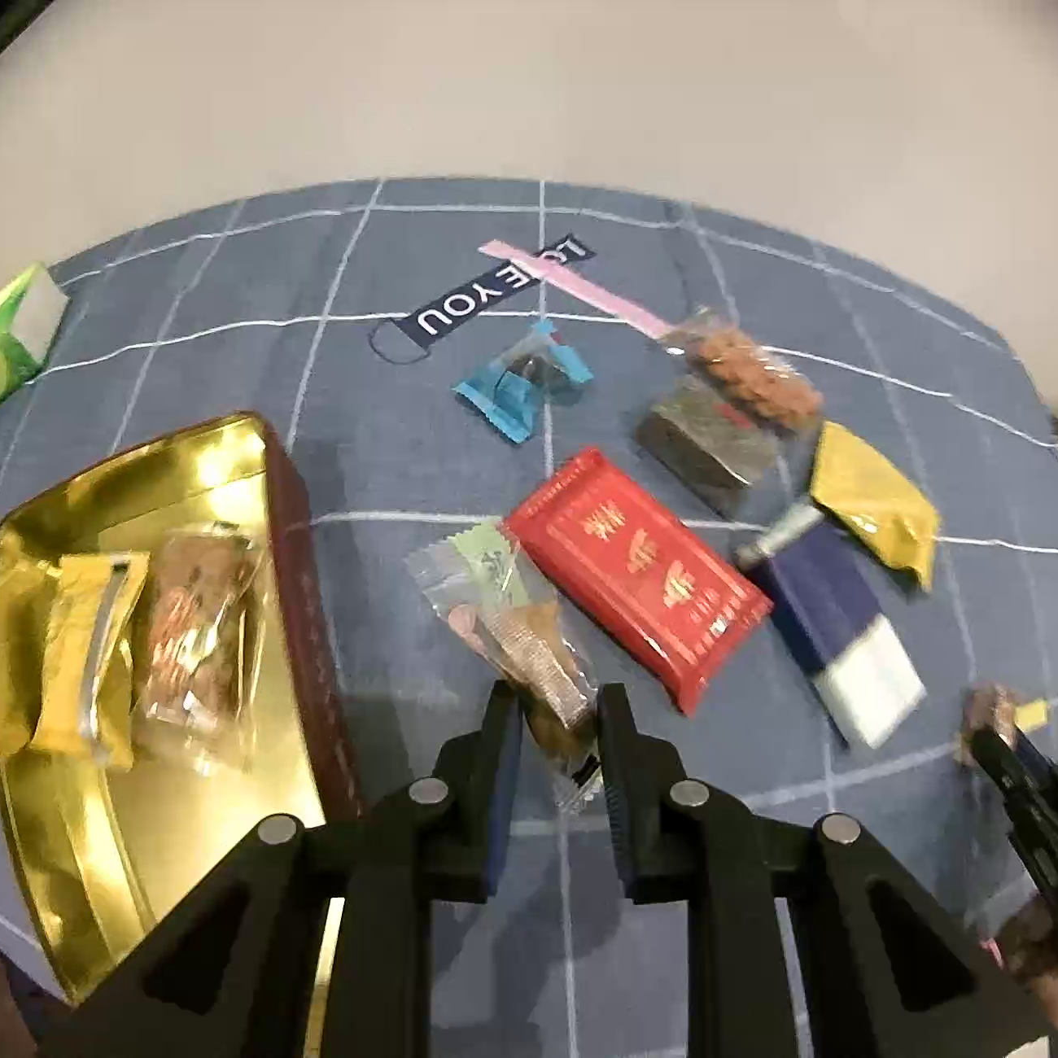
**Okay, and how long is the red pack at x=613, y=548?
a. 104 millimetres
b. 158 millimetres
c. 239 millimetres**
a

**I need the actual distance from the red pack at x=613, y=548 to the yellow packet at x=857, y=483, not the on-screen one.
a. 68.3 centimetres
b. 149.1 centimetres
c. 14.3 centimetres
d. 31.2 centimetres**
c

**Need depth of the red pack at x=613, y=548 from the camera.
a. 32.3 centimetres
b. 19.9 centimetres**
b

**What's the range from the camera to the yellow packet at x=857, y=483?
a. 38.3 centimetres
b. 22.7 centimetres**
b

